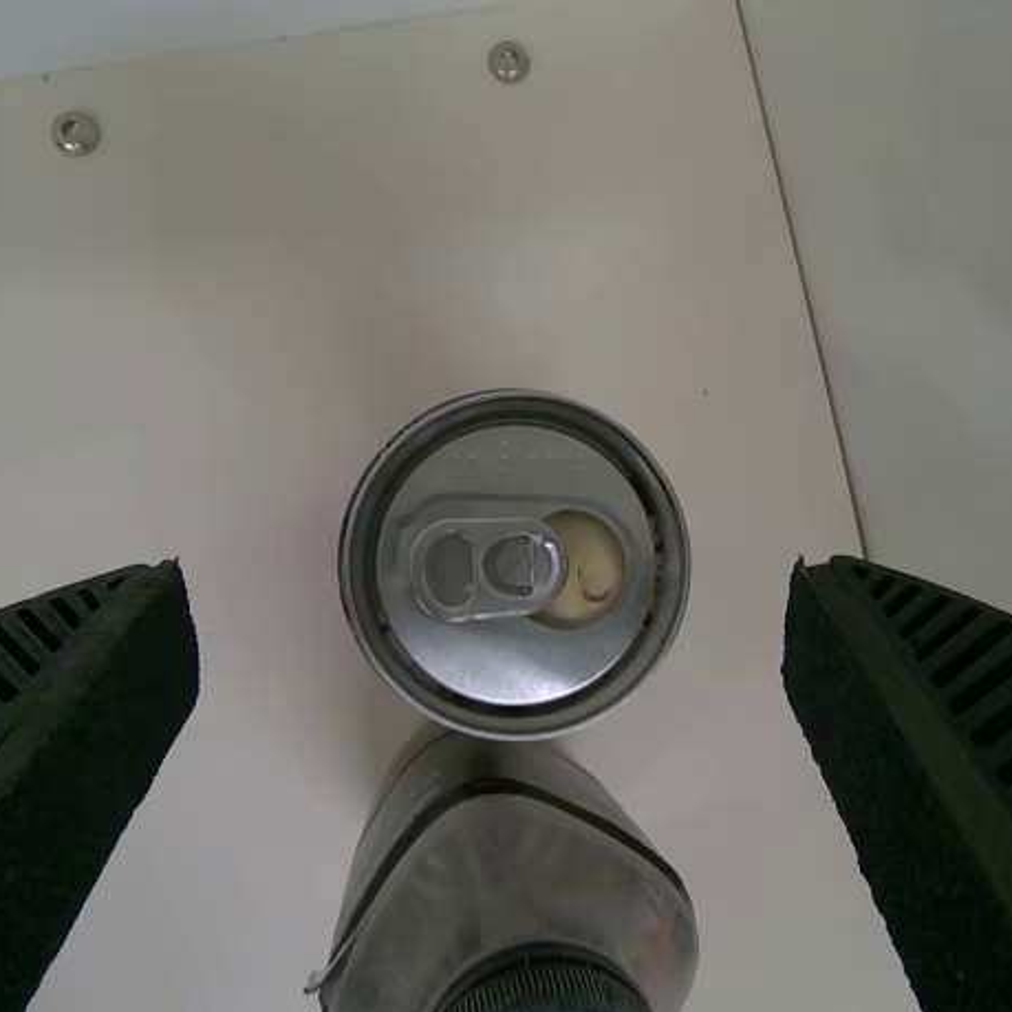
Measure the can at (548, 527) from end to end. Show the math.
True size: about 5.4 cm
Endpoints: (391, 685), (636, 440)
Size in the image = sqrt((636 - 391)^2 + (685 - 440)^2) = 346 px
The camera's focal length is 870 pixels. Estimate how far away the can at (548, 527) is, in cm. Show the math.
Depth = focal length * true size / size in the image = 870 * 5.4 / 346 = 13.6 cm
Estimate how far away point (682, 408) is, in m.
0.296
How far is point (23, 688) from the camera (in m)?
0.085
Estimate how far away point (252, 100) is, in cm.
27.5
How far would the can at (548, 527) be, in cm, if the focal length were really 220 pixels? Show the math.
Depth = focal length * true size / size in the image = 220 * 5.4 / 346 = 3.4 cm
